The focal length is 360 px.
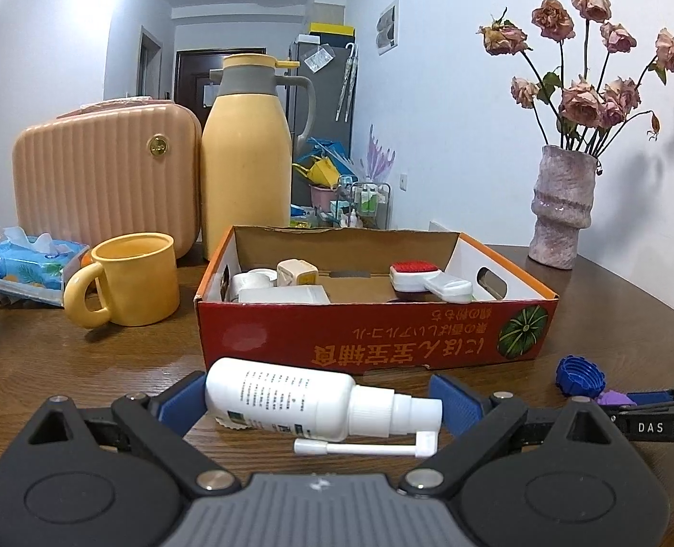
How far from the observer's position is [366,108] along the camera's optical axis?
2505 millimetres

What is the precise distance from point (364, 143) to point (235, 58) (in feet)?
7.582

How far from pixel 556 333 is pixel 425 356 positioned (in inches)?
8.36

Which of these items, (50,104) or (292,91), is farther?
(292,91)

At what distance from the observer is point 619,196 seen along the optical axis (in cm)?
63.0

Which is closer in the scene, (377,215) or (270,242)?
(270,242)

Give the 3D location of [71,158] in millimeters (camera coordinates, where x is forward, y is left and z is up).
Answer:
(376, 364, 166)

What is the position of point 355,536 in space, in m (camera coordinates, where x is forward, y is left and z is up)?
(0.044, -0.003, -0.040)

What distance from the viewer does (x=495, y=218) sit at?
46.32 inches

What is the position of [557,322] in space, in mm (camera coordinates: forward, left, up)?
(406, -292, -62)

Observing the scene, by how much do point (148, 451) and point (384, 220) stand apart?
218.1cm

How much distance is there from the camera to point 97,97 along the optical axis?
6.312 feet

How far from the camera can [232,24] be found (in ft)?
11.850

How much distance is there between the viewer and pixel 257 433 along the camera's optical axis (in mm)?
220

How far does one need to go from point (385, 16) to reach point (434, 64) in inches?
33.24

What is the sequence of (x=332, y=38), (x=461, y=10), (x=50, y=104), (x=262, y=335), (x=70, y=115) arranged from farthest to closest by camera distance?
1. (x=332, y=38)
2. (x=50, y=104)
3. (x=461, y=10)
4. (x=70, y=115)
5. (x=262, y=335)

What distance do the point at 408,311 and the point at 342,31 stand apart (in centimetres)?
322.3

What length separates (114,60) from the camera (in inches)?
79.17

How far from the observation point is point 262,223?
1.628 ft

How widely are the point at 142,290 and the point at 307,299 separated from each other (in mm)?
167

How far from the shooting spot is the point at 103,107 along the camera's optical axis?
429 mm

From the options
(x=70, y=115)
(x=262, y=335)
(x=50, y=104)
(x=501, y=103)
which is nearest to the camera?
(x=262, y=335)

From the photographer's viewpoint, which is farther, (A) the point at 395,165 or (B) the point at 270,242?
(A) the point at 395,165
